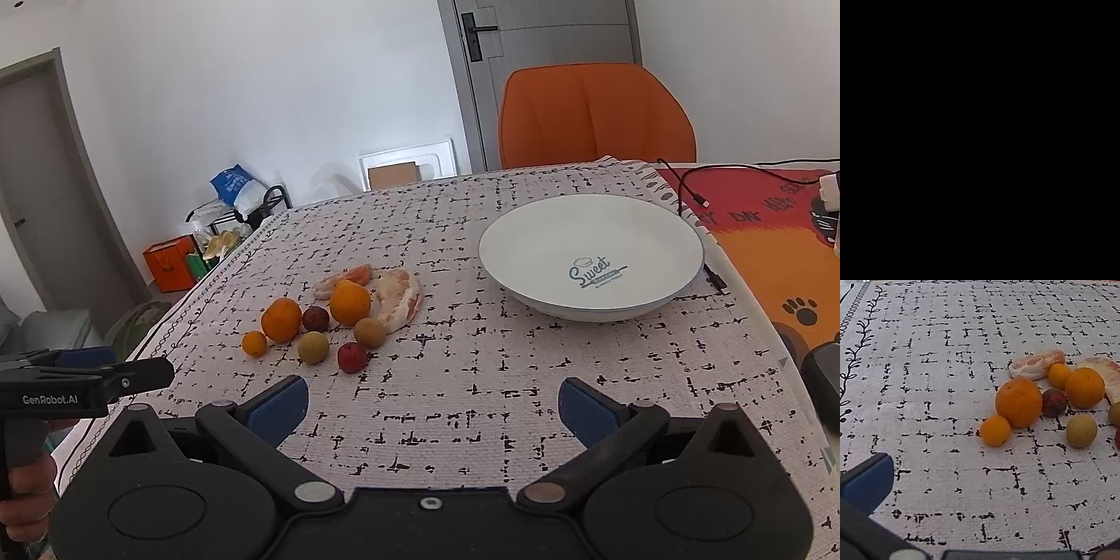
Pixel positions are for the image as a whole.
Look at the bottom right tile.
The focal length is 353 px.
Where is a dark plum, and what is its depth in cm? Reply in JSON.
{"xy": [1055, 402], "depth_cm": 30.9}
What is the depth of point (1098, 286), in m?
0.63
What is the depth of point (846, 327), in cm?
42.7
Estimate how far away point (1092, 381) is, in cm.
32.2
